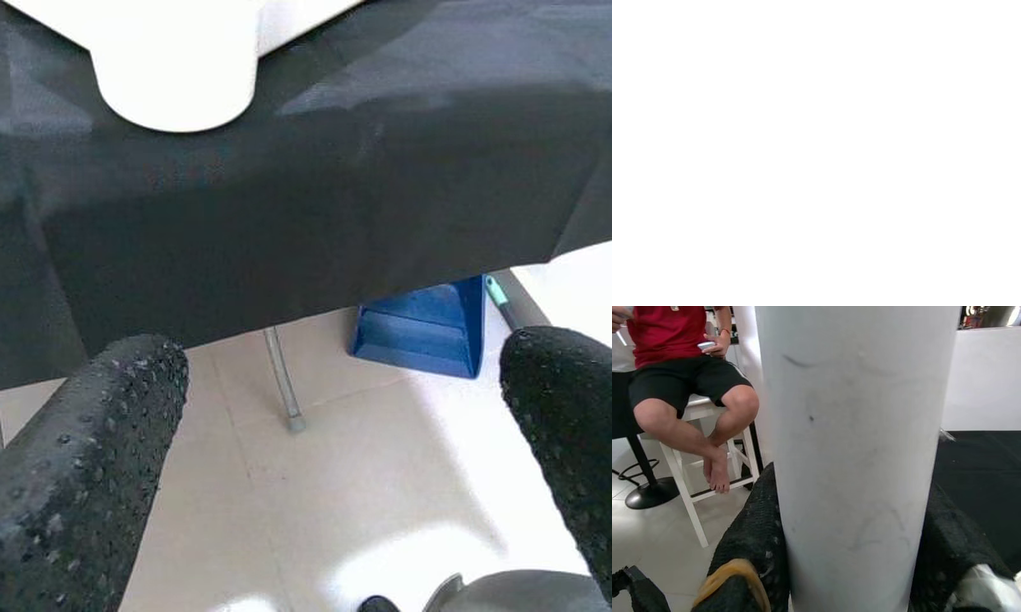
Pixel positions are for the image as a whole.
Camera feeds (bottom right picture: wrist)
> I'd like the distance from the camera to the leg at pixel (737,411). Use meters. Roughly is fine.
The camera is 0.94 m from the leg at pixel (737,411).
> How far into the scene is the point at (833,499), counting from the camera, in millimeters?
Looks like 52 mm.
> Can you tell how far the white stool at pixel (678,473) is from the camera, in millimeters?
Close to 1027 mm.
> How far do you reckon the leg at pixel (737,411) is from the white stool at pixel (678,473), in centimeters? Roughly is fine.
About 36 cm, straight-line.
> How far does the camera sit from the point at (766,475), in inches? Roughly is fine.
3 in.
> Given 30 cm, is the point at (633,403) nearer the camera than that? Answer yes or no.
No.
